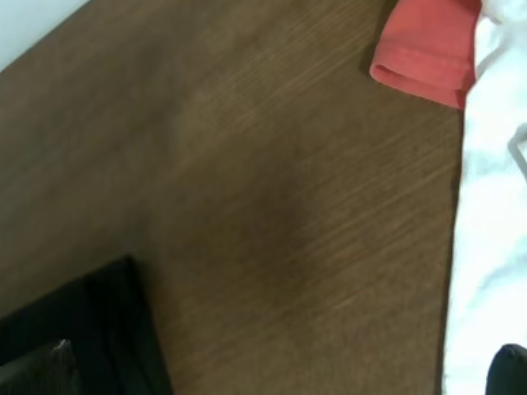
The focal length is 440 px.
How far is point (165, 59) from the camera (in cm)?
26.8
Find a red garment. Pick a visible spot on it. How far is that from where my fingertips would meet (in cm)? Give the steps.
Where the fingertips would meet: pixel (281, 365), depth ≈ 9.5 cm
Red garment: pixel (424, 56), depth ≈ 20.3 cm
Ahead = object depth - fingertip depth = 20.3 - 9.5 = 10.8 cm
Right of the fingertips ≈ 6.6 cm
Down from the fingertips ≈ -10.3 cm
Straight-line distance = sqrt(ahead^2 + right^2 + down^2) = sqrt(10.8^2 + 6.6^2 + (-10.3)^2) = 16.3 cm
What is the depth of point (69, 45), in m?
0.298
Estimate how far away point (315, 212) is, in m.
0.217
